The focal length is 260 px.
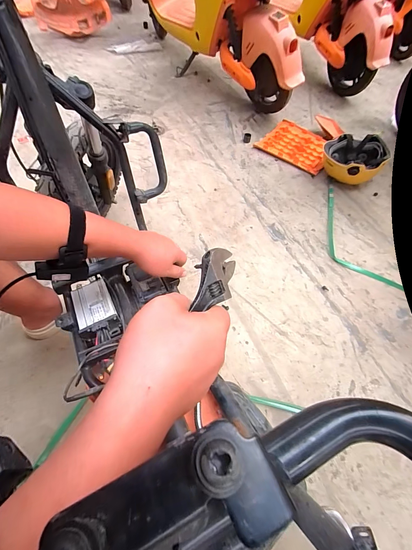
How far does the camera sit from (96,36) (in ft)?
6.00

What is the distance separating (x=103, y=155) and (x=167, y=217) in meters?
0.40

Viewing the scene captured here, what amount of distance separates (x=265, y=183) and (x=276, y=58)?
0.54 m

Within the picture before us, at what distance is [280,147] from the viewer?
48.74 inches

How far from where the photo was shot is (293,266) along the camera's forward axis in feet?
3.01

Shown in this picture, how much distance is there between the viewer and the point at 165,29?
1631 mm

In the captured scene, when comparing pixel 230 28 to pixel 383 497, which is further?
pixel 230 28

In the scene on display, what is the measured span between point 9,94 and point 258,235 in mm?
779

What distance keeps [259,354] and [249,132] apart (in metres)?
1.13

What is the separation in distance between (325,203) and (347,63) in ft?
3.24

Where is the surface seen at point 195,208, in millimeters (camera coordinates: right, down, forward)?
(-41, -263, 1025)

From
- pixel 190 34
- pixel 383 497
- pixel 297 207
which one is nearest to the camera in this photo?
pixel 383 497

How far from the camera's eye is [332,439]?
0.337 feet

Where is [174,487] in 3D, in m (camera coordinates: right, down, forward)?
(-0.010, 0.065, 0.078)

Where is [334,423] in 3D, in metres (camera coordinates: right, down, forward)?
(0.052, 0.060, 0.105)

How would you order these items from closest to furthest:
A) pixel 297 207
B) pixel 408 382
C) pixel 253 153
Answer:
pixel 408 382 → pixel 297 207 → pixel 253 153

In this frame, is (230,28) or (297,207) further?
(230,28)

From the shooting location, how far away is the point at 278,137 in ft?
4.19

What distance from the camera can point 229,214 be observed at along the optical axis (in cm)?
101.8

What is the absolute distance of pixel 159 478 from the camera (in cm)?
7.9

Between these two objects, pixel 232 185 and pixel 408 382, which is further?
pixel 232 185

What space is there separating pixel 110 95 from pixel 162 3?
759 mm

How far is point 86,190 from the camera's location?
49.1 cm
